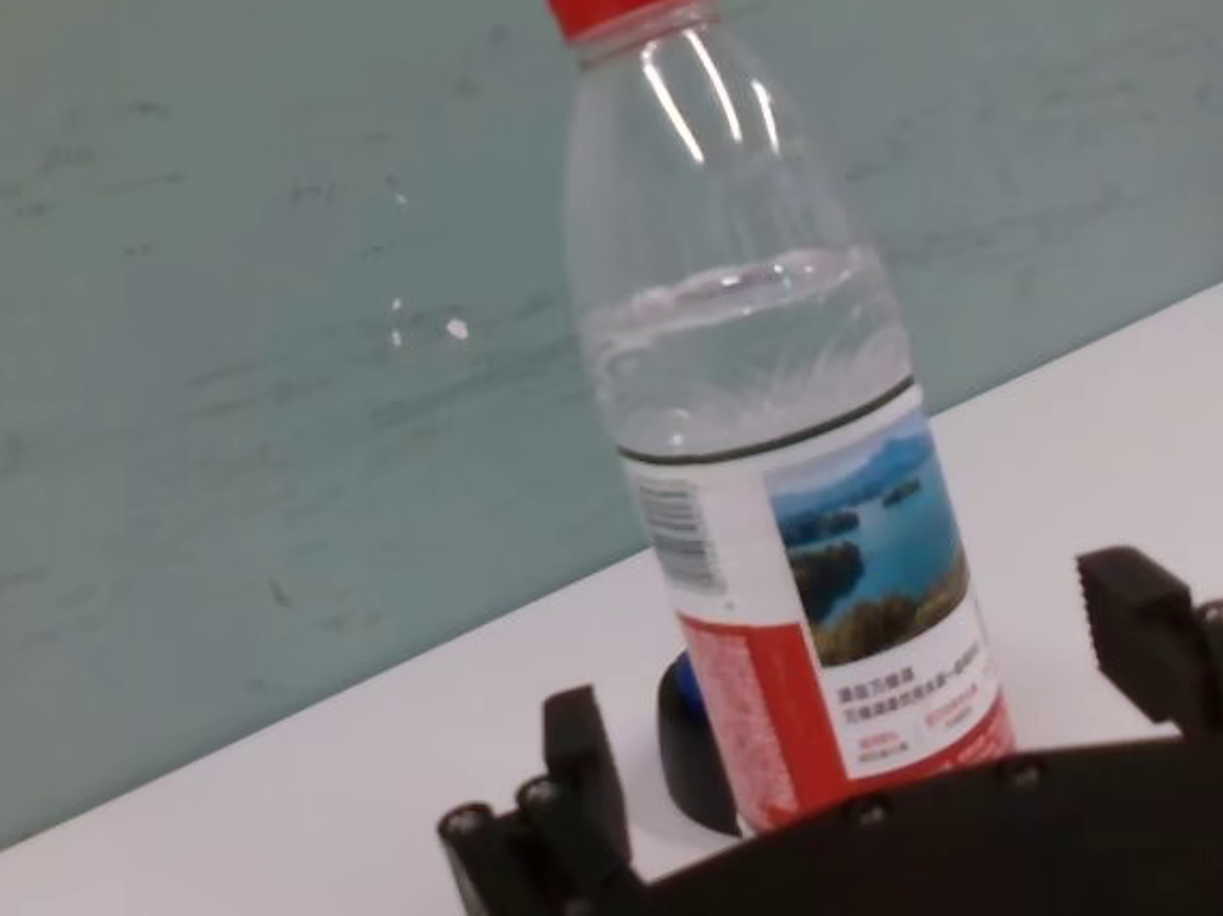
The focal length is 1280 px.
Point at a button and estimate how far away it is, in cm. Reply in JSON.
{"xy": [691, 734], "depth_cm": 35.4}
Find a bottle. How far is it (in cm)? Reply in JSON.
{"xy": [773, 425], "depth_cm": 23.9}
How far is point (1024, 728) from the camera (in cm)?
36.2
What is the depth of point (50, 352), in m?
0.48
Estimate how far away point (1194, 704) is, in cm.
15.8
